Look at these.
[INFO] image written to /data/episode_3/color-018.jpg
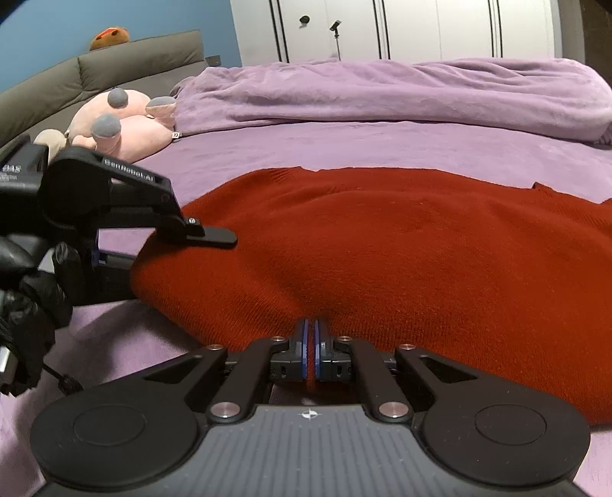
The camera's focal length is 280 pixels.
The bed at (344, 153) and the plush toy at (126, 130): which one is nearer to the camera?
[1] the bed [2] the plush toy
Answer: [1] the bed
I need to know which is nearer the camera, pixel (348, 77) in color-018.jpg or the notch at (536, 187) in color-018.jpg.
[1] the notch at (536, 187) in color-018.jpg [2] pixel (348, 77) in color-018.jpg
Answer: [1] the notch at (536, 187) in color-018.jpg
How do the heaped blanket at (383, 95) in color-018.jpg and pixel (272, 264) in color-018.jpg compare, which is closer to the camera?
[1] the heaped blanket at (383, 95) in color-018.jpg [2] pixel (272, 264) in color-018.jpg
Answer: [2] pixel (272, 264) in color-018.jpg
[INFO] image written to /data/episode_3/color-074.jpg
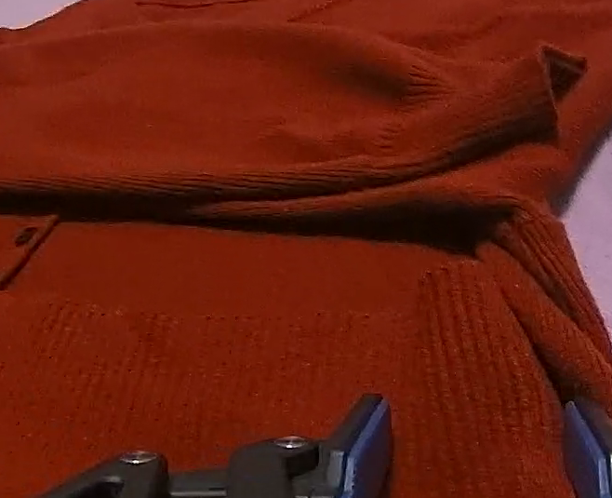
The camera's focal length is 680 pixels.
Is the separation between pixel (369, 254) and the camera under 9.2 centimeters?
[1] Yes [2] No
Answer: [2] No
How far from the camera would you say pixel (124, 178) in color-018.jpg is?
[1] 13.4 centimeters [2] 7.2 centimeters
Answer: [1] 13.4 centimeters
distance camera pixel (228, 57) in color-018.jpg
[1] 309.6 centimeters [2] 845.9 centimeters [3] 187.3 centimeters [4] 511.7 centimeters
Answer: [3] 187.3 centimeters
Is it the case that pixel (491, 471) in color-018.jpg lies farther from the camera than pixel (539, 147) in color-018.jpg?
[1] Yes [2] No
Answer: [2] No
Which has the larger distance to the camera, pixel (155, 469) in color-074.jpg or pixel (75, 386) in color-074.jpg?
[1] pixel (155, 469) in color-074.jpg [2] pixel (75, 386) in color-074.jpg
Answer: [2] pixel (75, 386) in color-074.jpg
